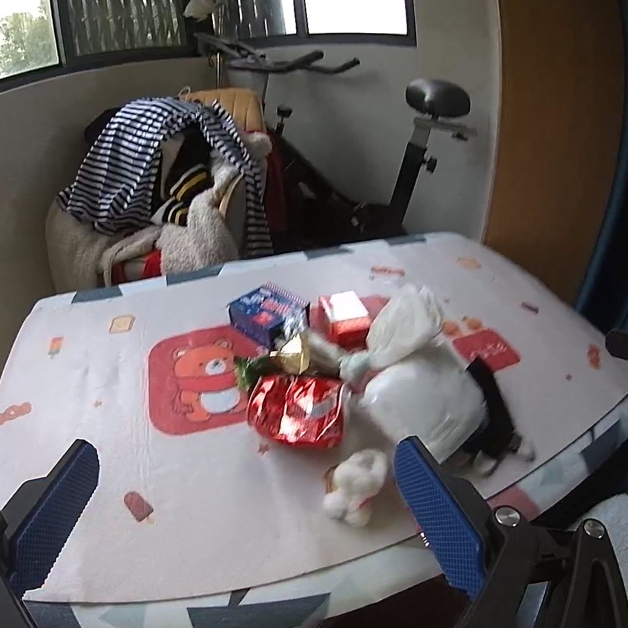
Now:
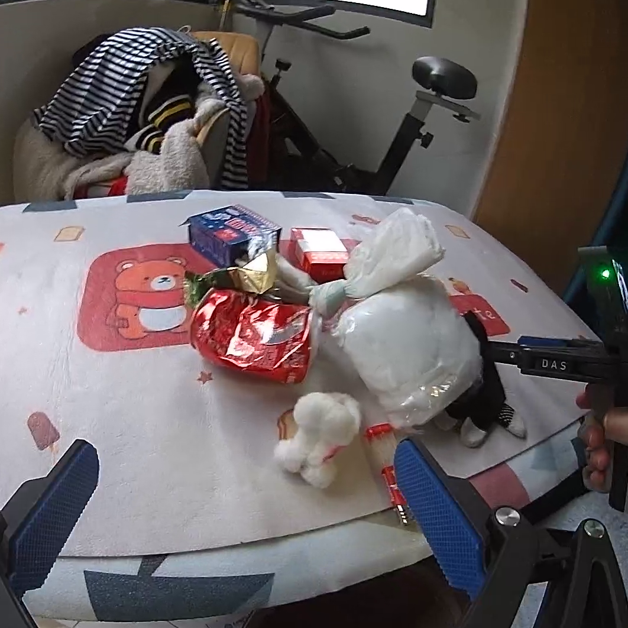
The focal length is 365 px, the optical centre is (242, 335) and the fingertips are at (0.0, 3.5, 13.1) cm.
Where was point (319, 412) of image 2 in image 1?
[350, 479]
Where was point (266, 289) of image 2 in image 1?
[303, 368]
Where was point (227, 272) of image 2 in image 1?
[270, 358]
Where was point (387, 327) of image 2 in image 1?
[401, 395]
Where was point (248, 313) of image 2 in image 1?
[291, 391]
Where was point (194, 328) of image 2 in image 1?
[250, 413]
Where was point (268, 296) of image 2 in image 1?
[305, 373]
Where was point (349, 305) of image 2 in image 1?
[371, 376]
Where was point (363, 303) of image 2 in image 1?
[382, 375]
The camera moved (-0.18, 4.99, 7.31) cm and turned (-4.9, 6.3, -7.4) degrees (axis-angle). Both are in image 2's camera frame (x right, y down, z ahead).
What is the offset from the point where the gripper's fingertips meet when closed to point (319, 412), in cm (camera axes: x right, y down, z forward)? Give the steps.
Same point in image 1: (350, 479)
Lens distortion: too large to triangulate
Depth ≈ 20.0 cm
Right of the camera ≈ 4.4 cm
Down from the camera ≈ 4.3 cm
Offset = (right, down, depth) − fingertips = (4.4, 4.3, 20.0) − (0.0, 3.5, 13.1) = (4.4, 0.8, 6.9) cm
Would the fingertips close on that exact spot? no
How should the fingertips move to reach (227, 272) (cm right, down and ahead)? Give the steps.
Same point in image 1: (270, 358)
Lens distortion: small
Corrected for the turn = (270, 358) rotated by (4.9, -6.3, 7.4) degrees = (229, 328)
Parallax in y = 328 − 272 = 56 px
Pixels from centre = 328 − 335 = -7 px
Depth = (focal length × move down − pixels from centre × move ahead) ÷ parallax = (365 × 4.99 − (-7) × 7.31) ÷ 56 = (1821.35 − (-51.17)) ÷ 56 = 1872.52 ÷ 56 = 33.4 cm
Right of the camera ≈ -1.3 cm
Down from the camera ≈ -5.9 cm
Offset = (right, down, depth) − fingertips = (-1.3, -5.9, 33.4) − (0.0, 3.5, 13.1) = (-1.3, -9.4, 20.3) cm
Would the fingertips close on that exact spot? no
